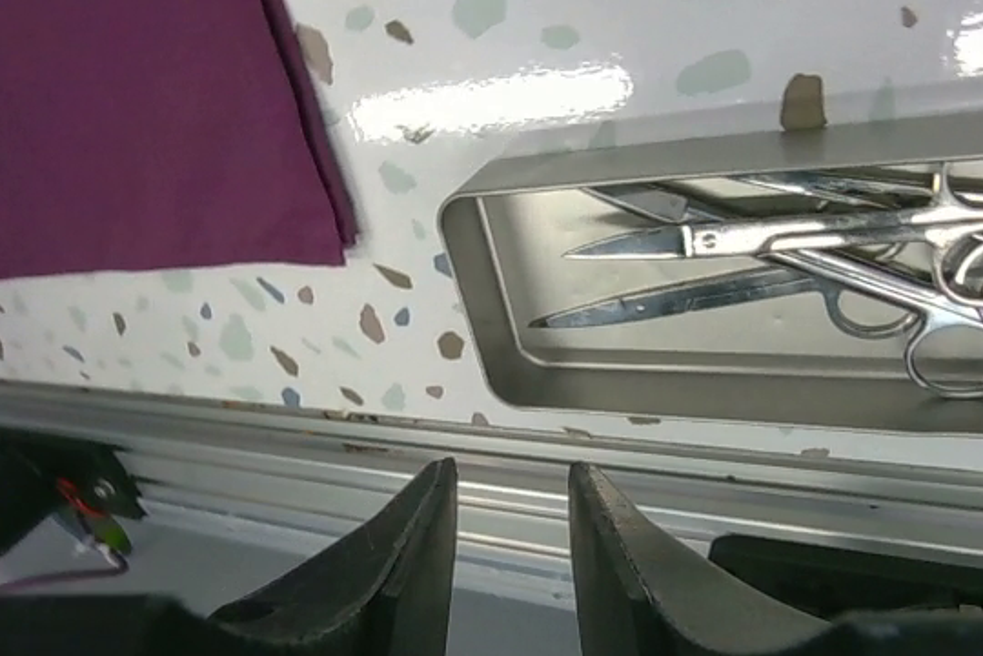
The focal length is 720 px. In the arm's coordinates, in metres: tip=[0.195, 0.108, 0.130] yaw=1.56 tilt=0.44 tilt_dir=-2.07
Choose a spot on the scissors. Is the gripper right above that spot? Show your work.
Scissors: at (949, 221)
Where the gripper would land: (652, 224)
Error right in the image ~ 0.084 m
Error up in the image ~ 0.017 m
Image right, in the arm's axes = (cos(yaw), sin(yaw)) = (cos(1.56), sin(1.56)) = (0.011, 1.000)
Image up, in the arm's axes = (-sin(yaw), cos(yaw)) = (-1.000, 0.011)
Move = error right * image right + error up * image up = 0.084 * (0.011, 1.000) + 0.017 * (-1.000, 0.011) = (-0.016, 0.084) m
New position = tip + move = (0.195, 0.108) + (-0.016, 0.084) = (0.179, 0.192) m
Distance to move = sqrt((-0.016)**2 + 0.084**2) = 0.086 m
Lined up (within 0.02 m)? 0.086 >= 0.02, so no
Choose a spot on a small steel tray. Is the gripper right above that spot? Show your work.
Small steel tray: at (770, 361)
Where the gripper would land: (652, 224)
Error right in the image ~ 0.048 m
Error up in the image ~ -0.046 m
Image right, in the arm's axes = (cos(yaw), sin(yaw)) = (cos(1.56), sin(1.56)) = (0.011, 1.000)
Image up, in the arm's axes = (-sin(yaw), cos(yaw)) = (-1.000, 0.011)
Move = error right * image right + error up * image up = 0.048 * (0.011, 1.000) + (-0.046) * (-1.000, 0.011) = (0.047, 0.047) m
New position = tip + move = (0.195, 0.108) + (0.047, 0.047) = (0.242, 0.155) m
Distance to move = sqrt(0.047**2 + 0.047**2) = 0.066 m
Lined up (within 0.02 m)? 0.066 >= 0.02, so no
